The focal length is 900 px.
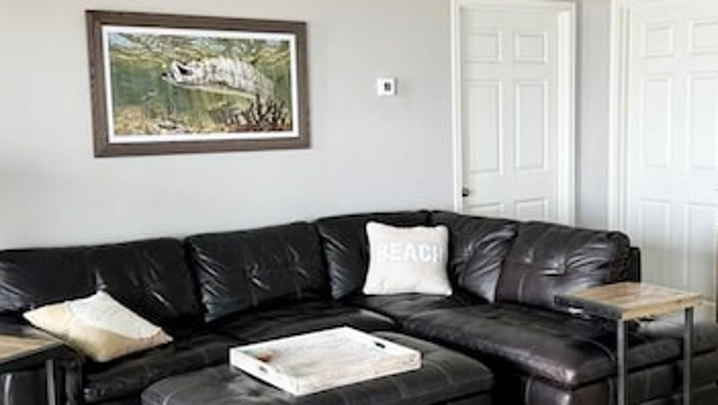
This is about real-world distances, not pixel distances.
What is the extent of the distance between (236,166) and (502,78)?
195 centimetres

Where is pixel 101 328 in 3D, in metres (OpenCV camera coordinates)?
(-1.01, 0.49, 3.59)

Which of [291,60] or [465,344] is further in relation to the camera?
[291,60]

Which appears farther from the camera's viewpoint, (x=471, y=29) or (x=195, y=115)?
(x=471, y=29)

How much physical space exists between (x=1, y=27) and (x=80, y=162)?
68cm

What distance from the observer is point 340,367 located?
126 inches

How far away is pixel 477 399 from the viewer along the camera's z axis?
3353mm

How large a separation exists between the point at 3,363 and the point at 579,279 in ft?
7.97

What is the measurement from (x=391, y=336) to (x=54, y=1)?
2.16 meters

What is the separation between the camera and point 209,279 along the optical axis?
4.36m

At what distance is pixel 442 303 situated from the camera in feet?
14.4

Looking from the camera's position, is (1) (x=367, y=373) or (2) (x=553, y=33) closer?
(1) (x=367, y=373)

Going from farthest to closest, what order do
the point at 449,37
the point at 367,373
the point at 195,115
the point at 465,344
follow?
the point at 449,37 > the point at 195,115 > the point at 465,344 > the point at 367,373

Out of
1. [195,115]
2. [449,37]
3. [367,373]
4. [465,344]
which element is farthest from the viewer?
[449,37]

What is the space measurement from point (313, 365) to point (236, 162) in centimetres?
176

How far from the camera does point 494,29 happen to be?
224 inches

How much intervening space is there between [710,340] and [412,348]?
4.33 feet

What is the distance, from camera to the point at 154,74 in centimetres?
448

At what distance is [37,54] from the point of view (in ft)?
13.7

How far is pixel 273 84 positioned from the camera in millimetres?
4846

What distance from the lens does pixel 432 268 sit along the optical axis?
4666 mm

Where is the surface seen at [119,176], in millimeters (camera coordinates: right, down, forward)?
(-1148, -122, 4430)

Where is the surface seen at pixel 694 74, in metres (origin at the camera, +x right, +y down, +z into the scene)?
(2.03, -0.78, 5.34)
